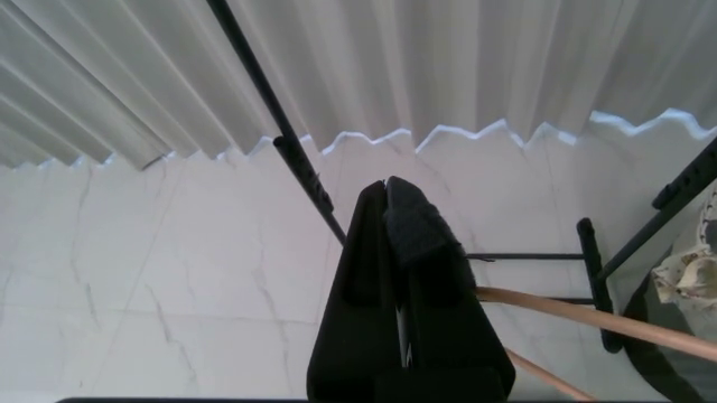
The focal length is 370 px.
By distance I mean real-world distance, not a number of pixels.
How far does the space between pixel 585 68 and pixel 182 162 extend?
1.705m

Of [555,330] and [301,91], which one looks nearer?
[555,330]

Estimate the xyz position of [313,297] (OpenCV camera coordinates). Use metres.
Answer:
(-0.158, 0.328, 1.288)

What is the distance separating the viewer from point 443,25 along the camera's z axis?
3.603 ft

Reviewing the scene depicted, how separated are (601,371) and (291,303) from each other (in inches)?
37.74

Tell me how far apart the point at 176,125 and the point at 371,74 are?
0.923 m

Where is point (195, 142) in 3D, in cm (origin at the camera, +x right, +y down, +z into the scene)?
(-74.3, -28.6, 165.1)

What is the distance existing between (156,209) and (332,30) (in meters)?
1.144

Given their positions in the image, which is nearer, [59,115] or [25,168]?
[59,115]

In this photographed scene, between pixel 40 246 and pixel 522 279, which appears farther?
pixel 40 246

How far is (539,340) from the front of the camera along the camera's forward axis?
1.063m

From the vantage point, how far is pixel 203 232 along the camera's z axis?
1539 mm

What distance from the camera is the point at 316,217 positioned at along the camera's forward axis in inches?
56.91

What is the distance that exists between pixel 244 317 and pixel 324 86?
2.981ft

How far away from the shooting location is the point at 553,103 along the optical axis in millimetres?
1285

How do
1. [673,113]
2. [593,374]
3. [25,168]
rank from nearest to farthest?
[593,374], [673,113], [25,168]

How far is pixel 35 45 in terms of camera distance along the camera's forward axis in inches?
51.22

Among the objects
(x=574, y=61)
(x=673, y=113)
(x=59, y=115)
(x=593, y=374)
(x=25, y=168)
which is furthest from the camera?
(x=25, y=168)

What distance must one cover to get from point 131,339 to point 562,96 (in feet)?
5.903

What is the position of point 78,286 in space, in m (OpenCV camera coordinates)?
(-1.194, 0.347, 1.535)

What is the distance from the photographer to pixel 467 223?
1.294 meters

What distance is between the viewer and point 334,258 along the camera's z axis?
1.323 metres

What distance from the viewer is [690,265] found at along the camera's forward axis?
0.618 m
